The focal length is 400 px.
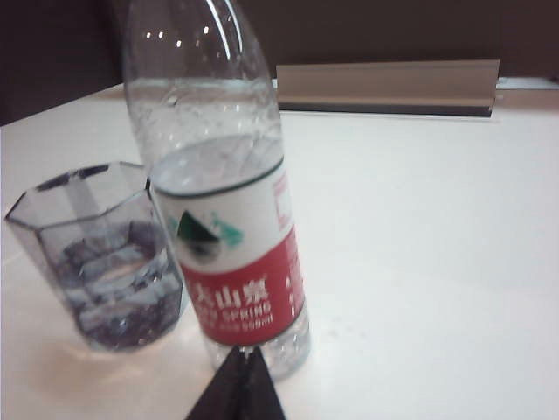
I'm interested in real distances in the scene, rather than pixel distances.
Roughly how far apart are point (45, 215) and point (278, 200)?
16.1 centimetres

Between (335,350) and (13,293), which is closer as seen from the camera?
(335,350)

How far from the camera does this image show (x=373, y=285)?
0.921 feet

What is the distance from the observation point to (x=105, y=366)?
0.813 ft

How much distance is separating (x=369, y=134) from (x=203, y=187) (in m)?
0.413

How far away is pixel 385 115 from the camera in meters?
0.593

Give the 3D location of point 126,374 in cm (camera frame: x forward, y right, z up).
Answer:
(24.0, -9.5, -9.9)

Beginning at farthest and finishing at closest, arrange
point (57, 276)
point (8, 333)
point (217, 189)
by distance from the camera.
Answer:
point (8, 333)
point (57, 276)
point (217, 189)

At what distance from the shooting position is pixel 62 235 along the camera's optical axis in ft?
0.661

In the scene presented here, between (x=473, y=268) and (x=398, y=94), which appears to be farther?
(x=398, y=94)

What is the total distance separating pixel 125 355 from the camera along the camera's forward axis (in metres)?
0.253

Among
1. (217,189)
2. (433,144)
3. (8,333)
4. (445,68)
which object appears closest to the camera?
(217,189)

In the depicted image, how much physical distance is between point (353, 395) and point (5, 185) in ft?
1.767

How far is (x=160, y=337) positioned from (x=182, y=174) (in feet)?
0.491

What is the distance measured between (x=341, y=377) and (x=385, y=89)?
1.770 ft

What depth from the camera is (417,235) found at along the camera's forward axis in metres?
0.325

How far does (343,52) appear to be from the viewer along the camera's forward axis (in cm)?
69.5

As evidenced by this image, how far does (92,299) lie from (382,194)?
0.882 feet

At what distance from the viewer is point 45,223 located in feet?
0.800

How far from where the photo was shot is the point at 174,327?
0.269 metres

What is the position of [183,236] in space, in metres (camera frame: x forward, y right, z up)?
(0.171, -0.043, -0.012)

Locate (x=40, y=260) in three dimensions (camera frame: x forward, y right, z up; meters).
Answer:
(0.215, -0.132, -0.028)

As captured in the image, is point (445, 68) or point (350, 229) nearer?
point (350, 229)
